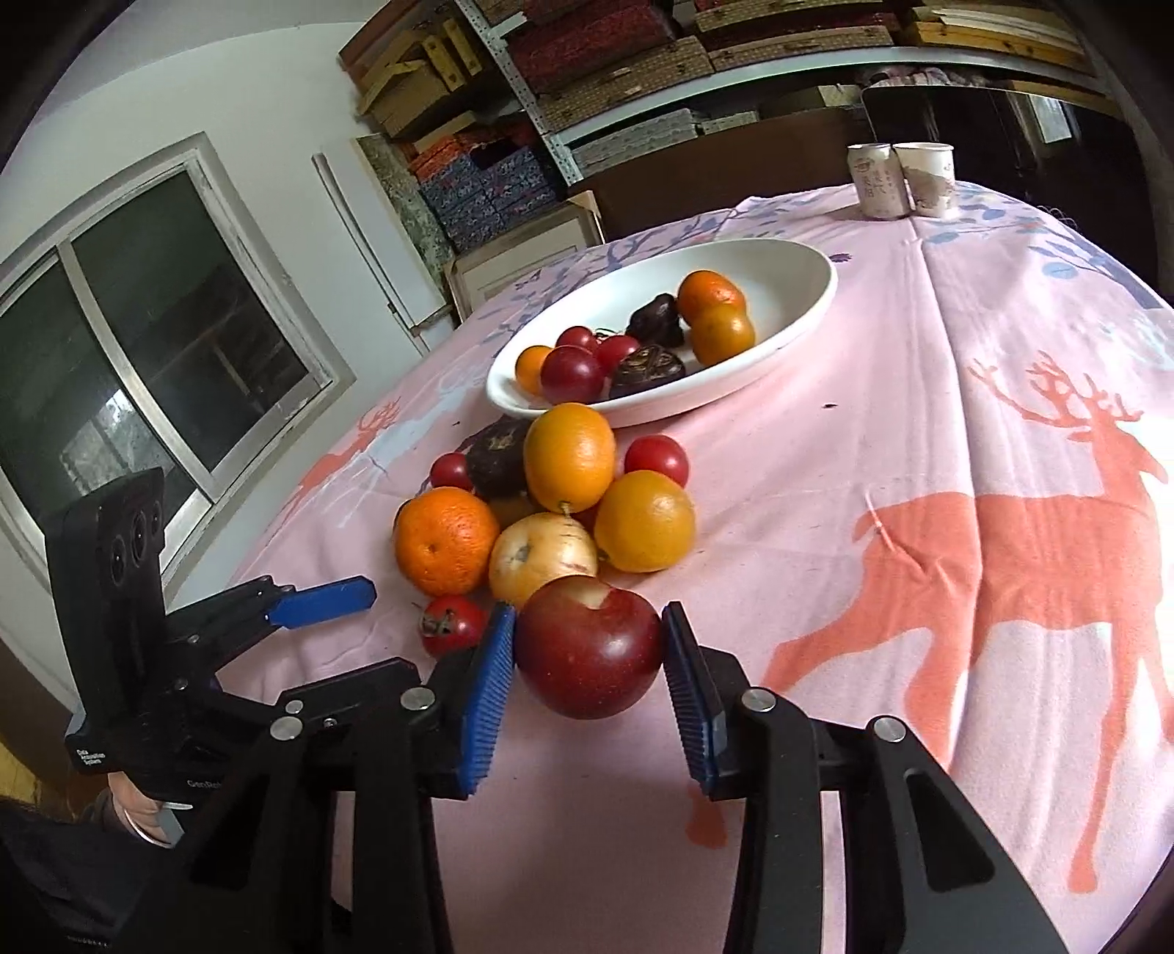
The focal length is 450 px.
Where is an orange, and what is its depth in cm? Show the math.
Pixel: (446, 531)
Endpoints: (426, 593), (459, 488)
Apparent size = √((459 - 426)² + (593 - 488)²) = 110 px
True size ≈ 4.5 cm
Distance from the camera = focal length · true size / apparent size = 450 · 4.5 / 110 = 18.4 cm
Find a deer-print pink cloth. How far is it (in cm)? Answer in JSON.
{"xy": [935, 511], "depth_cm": 12.5}
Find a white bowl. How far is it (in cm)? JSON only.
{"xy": [784, 279], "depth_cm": 28.3}
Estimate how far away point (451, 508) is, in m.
0.18
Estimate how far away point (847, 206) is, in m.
0.42
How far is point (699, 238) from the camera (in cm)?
52.4
